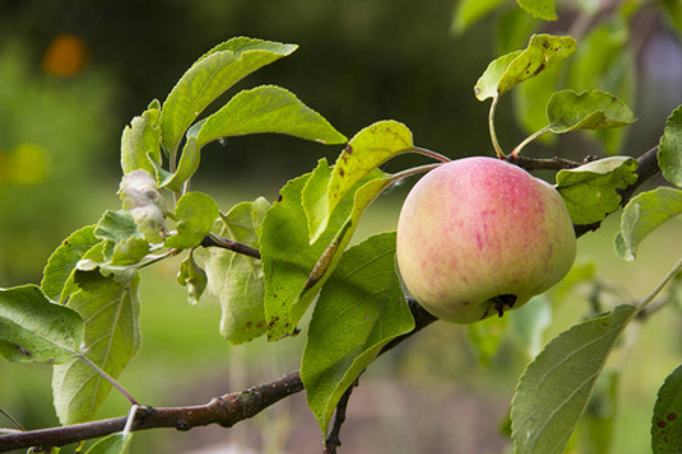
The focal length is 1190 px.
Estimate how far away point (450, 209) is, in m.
0.437
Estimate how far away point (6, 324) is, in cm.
47.1
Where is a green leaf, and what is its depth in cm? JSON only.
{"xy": [353, 323], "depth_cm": 47.0}
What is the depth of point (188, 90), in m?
0.470
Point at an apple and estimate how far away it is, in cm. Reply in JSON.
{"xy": [482, 239], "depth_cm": 42.8}
